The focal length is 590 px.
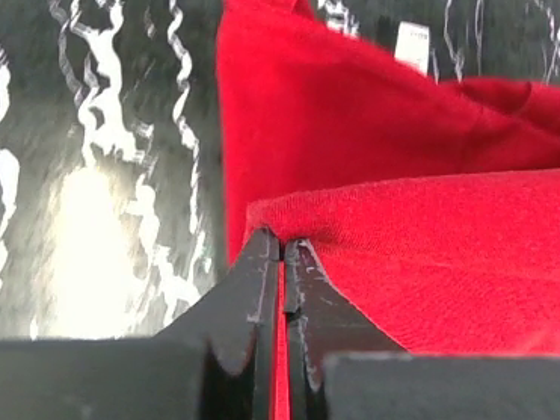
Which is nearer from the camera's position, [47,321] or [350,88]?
[350,88]

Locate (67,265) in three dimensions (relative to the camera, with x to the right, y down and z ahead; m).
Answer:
(-0.110, 0.028, 0.309)

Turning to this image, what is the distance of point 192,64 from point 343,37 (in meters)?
0.078

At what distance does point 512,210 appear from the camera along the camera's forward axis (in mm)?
156

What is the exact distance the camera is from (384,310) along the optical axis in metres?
0.184

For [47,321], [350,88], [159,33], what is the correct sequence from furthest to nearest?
[47,321], [159,33], [350,88]

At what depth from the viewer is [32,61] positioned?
28.8 centimetres

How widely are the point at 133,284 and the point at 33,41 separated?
132mm

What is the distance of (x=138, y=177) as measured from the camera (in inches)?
11.93

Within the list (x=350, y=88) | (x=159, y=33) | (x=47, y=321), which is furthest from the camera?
(x=47, y=321)

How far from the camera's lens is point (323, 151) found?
10.95 inches

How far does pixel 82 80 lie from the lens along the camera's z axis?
0.957 ft

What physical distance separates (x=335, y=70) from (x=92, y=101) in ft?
0.403

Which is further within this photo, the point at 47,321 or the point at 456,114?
the point at 47,321

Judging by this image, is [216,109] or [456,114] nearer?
[456,114]

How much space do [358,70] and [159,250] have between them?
0.138 metres

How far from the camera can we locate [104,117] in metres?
0.296

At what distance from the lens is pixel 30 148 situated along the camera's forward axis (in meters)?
0.296

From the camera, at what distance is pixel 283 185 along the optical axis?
28.2 centimetres

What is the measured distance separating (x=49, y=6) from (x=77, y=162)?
0.255 ft

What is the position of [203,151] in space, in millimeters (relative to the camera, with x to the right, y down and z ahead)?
(-39, -30, 303)

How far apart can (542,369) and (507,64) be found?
30.6cm

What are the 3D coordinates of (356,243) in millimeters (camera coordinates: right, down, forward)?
(20, 9, 152)
